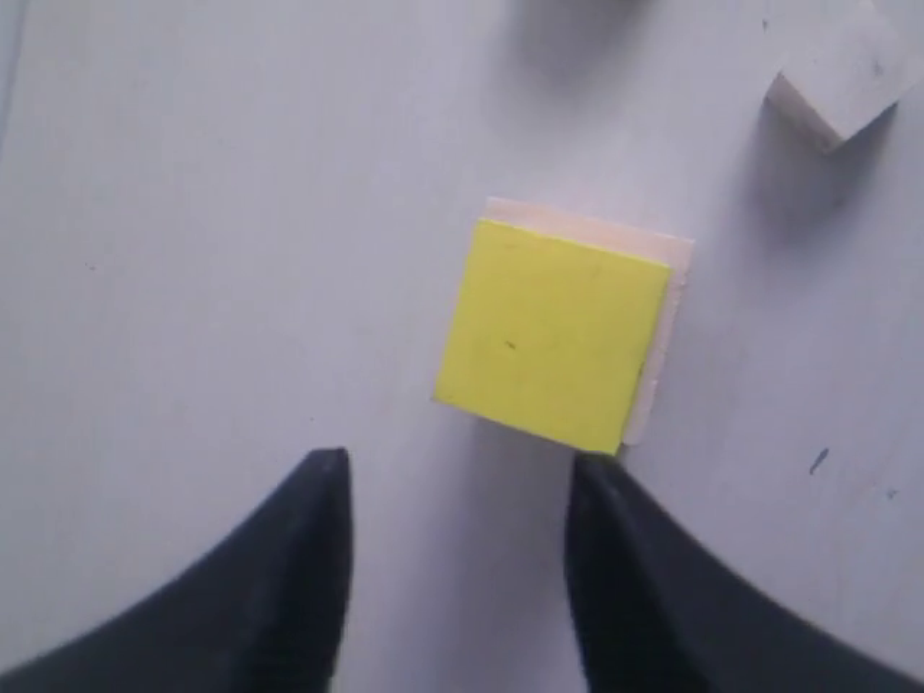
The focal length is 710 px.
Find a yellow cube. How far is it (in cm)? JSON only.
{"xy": [555, 332], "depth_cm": 21.0}
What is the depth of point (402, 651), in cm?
37.3
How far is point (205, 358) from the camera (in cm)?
39.6
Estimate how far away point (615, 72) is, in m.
0.337
